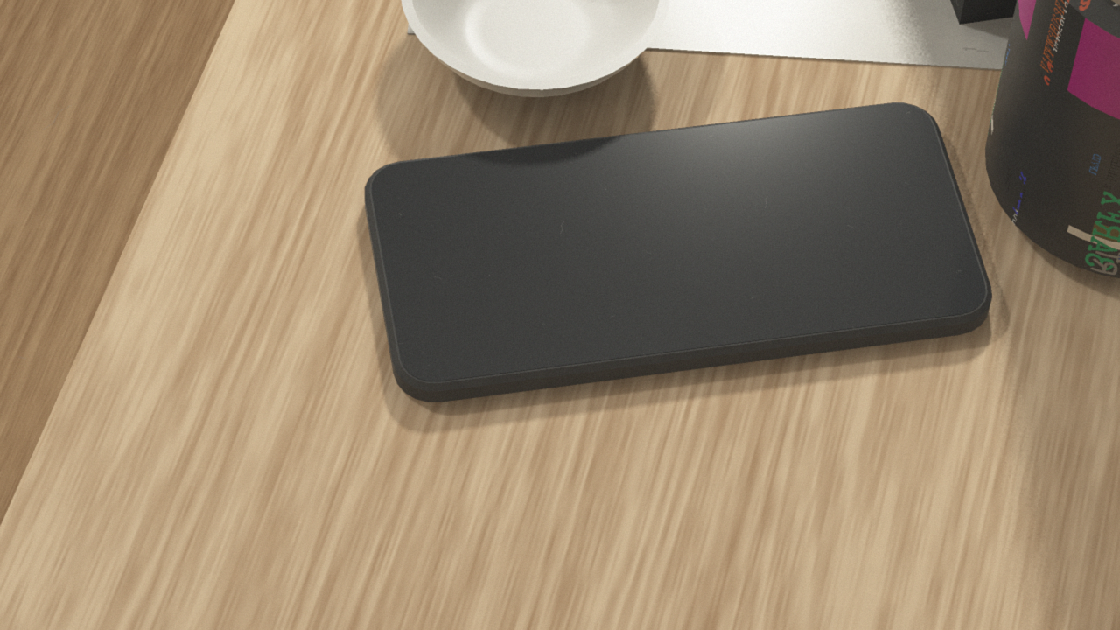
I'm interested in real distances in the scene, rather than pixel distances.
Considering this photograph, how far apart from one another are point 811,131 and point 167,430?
19.5 centimetres

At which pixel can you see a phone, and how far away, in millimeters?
(671, 251), 770 millimeters

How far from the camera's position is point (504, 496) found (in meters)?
0.733

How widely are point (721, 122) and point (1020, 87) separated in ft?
0.295

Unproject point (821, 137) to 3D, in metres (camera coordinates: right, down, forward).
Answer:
(0.072, -0.049, 0.795)

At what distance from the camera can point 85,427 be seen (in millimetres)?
742

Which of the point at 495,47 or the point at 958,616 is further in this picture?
the point at 495,47

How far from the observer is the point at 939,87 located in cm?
81.7

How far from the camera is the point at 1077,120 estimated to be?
732mm

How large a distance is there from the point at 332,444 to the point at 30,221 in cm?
100.4

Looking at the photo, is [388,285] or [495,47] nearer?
[388,285]

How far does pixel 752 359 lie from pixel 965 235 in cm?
7.0

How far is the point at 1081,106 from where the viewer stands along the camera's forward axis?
0.728 metres

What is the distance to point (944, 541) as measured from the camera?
728 mm

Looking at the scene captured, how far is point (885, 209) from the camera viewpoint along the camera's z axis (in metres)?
0.780

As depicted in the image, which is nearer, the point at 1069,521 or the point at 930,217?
the point at 1069,521

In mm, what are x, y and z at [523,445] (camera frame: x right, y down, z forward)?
(-9, 34, 742)

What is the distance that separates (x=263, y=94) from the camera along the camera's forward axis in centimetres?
81.0
